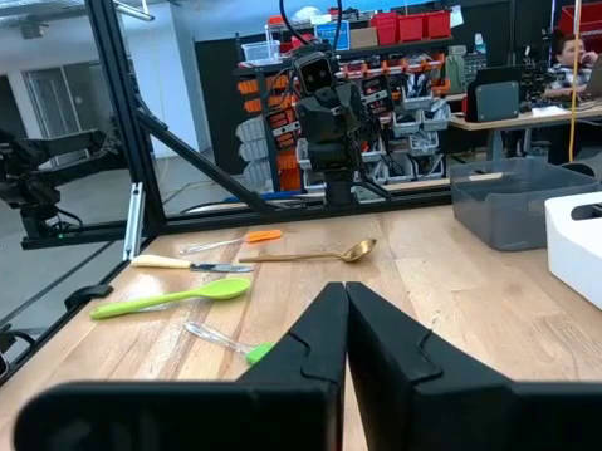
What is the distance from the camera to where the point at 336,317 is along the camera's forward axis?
0.082m

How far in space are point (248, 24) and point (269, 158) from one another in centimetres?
266.6

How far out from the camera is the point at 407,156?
2372 millimetres

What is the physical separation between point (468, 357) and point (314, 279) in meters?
0.467

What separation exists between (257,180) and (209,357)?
2664 millimetres

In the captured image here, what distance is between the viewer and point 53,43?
14.466ft

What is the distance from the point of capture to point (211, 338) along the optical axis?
432mm

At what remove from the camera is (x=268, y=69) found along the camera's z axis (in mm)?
2605

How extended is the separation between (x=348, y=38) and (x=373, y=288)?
2.076 metres

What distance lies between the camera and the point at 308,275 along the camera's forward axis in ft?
1.782

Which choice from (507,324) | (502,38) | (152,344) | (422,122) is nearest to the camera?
(507,324)

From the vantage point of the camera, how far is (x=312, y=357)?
6.5cm

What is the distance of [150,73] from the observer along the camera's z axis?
5044 millimetres

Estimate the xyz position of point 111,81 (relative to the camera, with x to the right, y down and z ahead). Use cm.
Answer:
(-32.4, -24.7, 69.7)

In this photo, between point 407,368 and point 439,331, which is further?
point 439,331

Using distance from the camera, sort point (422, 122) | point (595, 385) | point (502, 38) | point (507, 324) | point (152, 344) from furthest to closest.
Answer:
point (502, 38) → point (422, 122) → point (152, 344) → point (507, 324) → point (595, 385)

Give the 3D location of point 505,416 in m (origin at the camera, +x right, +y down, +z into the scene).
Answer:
(0.018, 0.017, 0.036)

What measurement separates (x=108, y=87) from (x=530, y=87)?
2.385 metres

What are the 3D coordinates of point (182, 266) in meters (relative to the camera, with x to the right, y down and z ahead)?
(-0.180, 0.063, 0.620)

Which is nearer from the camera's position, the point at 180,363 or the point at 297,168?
the point at 180,363

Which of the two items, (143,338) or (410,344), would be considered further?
(143,338)

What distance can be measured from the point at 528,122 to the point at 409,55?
2.339 feet

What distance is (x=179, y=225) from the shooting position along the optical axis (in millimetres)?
784
